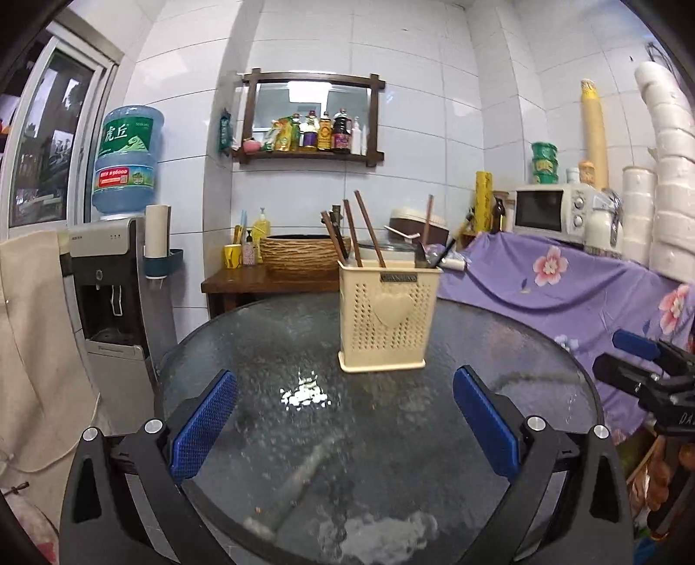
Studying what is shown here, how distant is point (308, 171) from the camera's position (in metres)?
1.25

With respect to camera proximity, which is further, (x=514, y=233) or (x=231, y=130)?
(x=514, y=233)

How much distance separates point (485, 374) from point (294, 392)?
29.3 centimetres

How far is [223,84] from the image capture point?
78.7 cm

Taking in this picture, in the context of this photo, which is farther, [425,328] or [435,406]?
[425,328]

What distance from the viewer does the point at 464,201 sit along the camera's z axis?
143.6 centimetres

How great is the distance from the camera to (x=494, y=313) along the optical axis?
65.4 centimetres

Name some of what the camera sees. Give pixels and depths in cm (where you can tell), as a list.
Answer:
- handles (352, 233)
- holder (385, 320): 36.0 cm
- cloth (565, 287): 69.1 cm
- table (269, 348): 44.2 cm

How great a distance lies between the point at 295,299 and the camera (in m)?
0.72

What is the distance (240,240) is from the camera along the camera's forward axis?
47.76 inches

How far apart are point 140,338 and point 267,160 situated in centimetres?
101.9

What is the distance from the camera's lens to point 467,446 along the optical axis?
230 millimetres

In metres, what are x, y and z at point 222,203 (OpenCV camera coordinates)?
(-0.573, -0.406, 1.080)

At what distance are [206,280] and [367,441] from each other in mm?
882

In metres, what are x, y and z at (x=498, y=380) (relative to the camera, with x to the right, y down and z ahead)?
(0.235, 0.137, 0.352)

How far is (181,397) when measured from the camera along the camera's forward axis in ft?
0.92

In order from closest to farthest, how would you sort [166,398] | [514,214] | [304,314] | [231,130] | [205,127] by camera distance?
1. [166,398]
2. [304,314]
3. [205,127]
4. [231,130]
5. [514,214]

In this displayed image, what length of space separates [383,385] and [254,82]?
1518 millimetres
